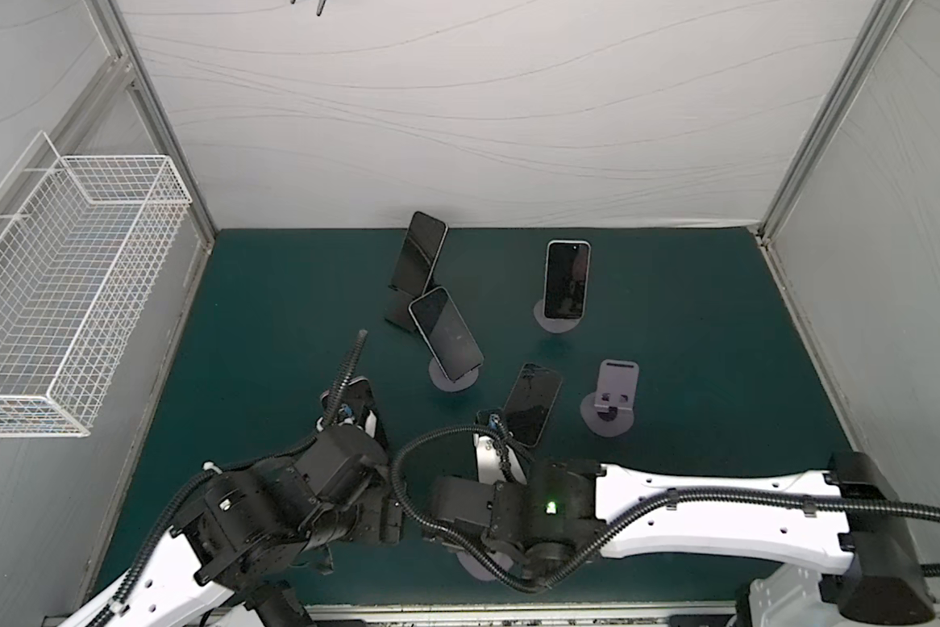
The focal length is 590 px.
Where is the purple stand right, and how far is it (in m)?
(609, 411), 0.919 m
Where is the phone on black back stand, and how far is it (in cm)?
(418, 244), 138.7 cm
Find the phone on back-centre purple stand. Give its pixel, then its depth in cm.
(434, 313), 94.8 cm
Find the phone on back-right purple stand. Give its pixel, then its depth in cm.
(565, 294), 103.7 cm
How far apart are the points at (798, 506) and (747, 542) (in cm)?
4.5
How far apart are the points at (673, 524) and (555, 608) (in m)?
0.43
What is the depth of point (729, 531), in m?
0.44
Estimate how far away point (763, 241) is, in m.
1.27
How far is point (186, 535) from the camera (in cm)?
47.2
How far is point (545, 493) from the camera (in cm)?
50.3
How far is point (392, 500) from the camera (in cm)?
65.6
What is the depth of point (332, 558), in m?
0.62
